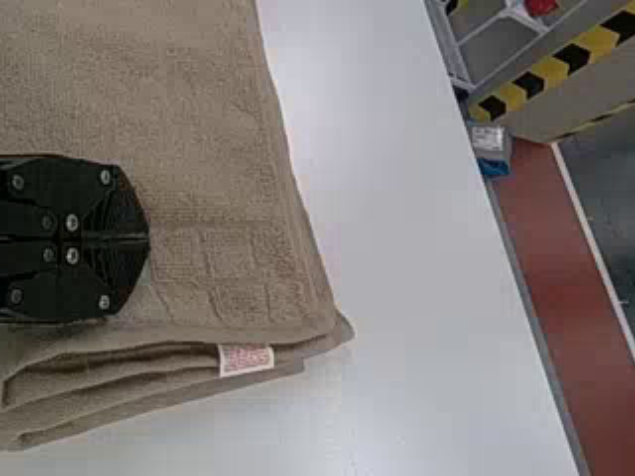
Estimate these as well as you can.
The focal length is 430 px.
Query: Find the depth of the little white tag at [249, 359]. Answer in a sentence.
Result: From the lens, the little white tag at [249, 359] is about 19.7 cm away.
Query: Could you estimate how far the surface at [592, 108] is from the camera? Answer in a sentence.
Result: The z-distance from the camera to the surface at [592, 108] is 232.1 cm.
Query: The surface at [459, 217] vs the surface at [203, 62]: is the first one nearer the camera?
Result: No.
Query: Check if the surface at [231, 207] is closer to camera than the surface at [393, 20].
Result: Yes.
Query: How far into the scene is the surface at [534, 185], counting from the camera? Answer in a sentence.
Result: The surface at [534, 185] appears at a camera distance of 246.3 cm.
Query: What is the distance between the camera and the surface at [241, 147]? Answer in a sentence.
Result: Relative to the camera, the surface at [241, 147] sits at a depth of 24.9 cm.
Query: Estimate, in the real 3D scene, the distance from the surface at [592, 108] to the little white tag at [249, 359]. Answer in a sentence.
Result: The real-world distance between the surface at [592, 108] and the little white tag at [249, 359] is approximately 268.4 cm.
Query: What distance separates the surface at [393, 20] from the surface at [459, 217]? Answer in a sentence.
Result: The actual distance between the surface at [393, 20] and the surface at [459, 217] is close to 21.4 cm.
